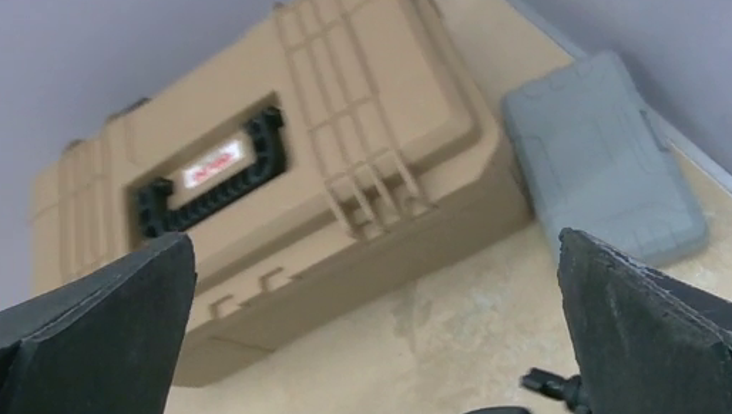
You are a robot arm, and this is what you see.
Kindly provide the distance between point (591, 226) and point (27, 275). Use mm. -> 714 mm
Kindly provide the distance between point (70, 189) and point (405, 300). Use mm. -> 334 mm
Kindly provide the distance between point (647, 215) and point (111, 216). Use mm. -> 445 mm
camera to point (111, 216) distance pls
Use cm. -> 53.5 cm
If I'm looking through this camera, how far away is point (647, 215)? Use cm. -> 48.9 cm
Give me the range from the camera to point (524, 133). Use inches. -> 22.2 in
